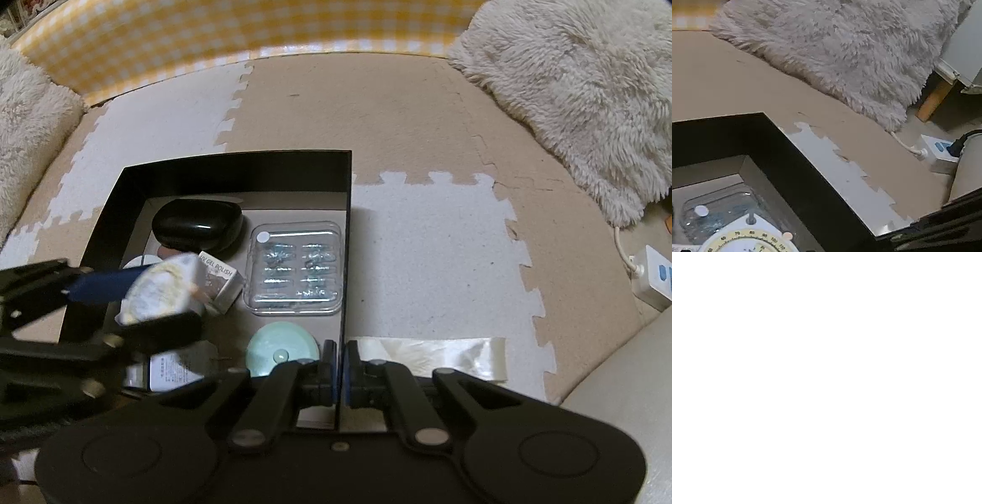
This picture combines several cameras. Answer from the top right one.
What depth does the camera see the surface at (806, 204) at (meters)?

Estimated at 0.246 meters.

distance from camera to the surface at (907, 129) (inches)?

I'd say 23.9 inches.

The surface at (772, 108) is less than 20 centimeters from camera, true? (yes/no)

No.

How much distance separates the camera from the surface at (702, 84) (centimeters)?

Looks like 40.5 centimeters.

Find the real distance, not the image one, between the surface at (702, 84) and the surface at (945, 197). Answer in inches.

About 14.6 inches apart.

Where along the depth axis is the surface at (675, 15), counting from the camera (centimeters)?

Estimated at 50.7 centimeters.

